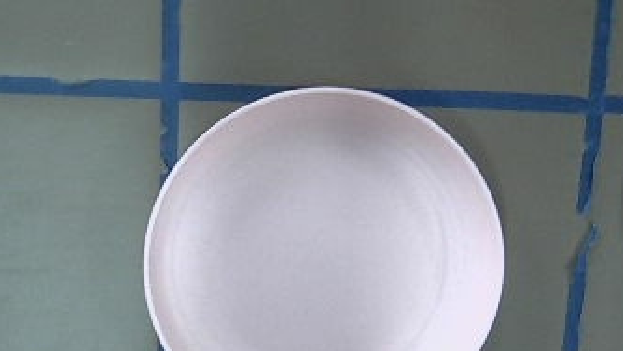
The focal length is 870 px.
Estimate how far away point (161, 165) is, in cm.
48.9
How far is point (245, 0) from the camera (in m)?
0.475
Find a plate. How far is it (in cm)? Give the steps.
Pixel: (321, 258)
Endpoints: (144, 264), (502, 264)
Span in pixels = 502 - 144 = 358 px
True span ≈ 19.7 cm
Depth = focal length * true span / span in pixels = 870 * 19.7 / 358 = 47.9 cm
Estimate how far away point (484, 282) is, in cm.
48.7
